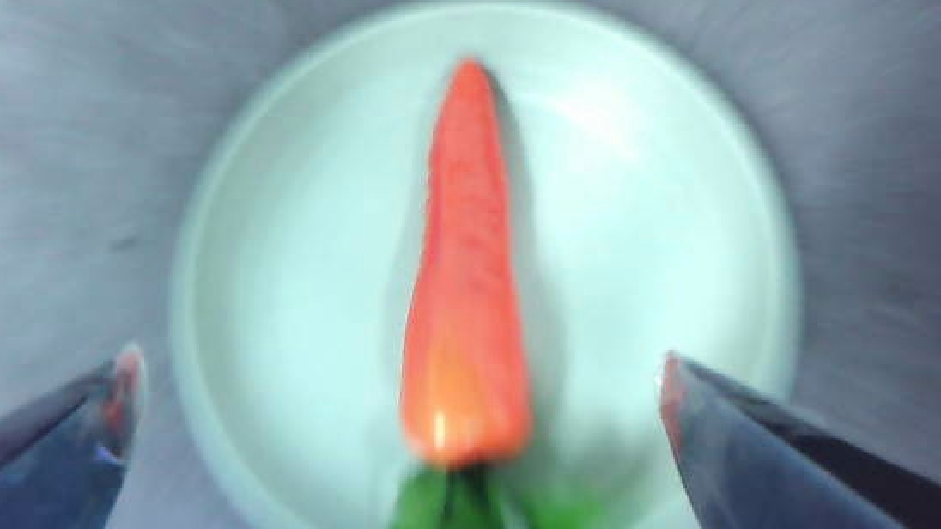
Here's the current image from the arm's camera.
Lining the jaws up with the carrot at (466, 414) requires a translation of 0.018 m to the right and 0.062 m down.
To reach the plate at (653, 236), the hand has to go right.
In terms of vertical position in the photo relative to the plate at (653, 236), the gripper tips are further down.
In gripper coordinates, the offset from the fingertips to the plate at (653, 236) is 0.083 m to the right, 0.025 m down and 0.125 m forward.
